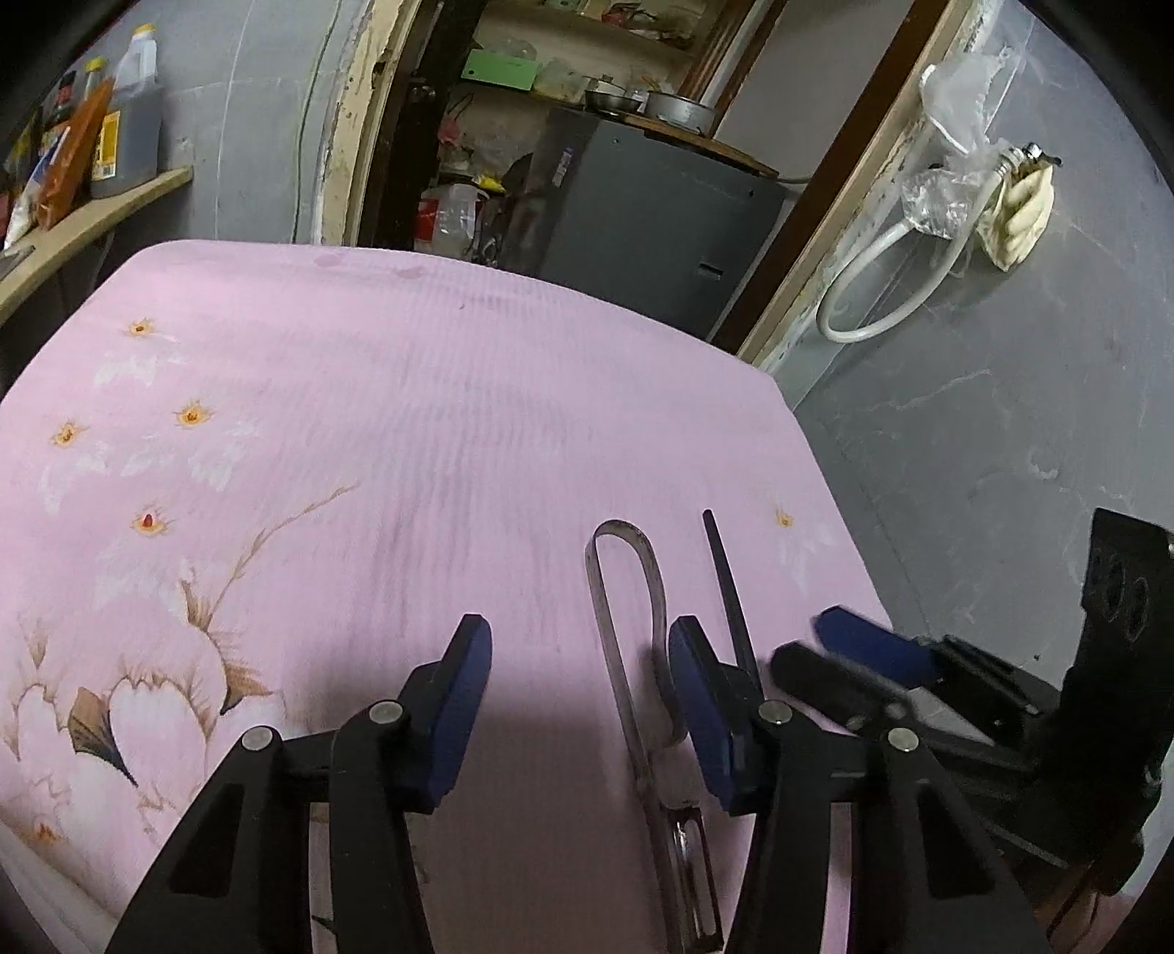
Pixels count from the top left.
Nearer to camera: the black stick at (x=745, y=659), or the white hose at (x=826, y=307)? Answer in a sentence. From the camera's viewpoint, the closer of the black stick at (x=745, y=659) and the white hose at (x=826, y=307) is the black stick.
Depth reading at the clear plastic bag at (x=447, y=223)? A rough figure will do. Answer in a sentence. The distance between the lens and the clear plastic bag at (x=447, y=223) is 1.13m.
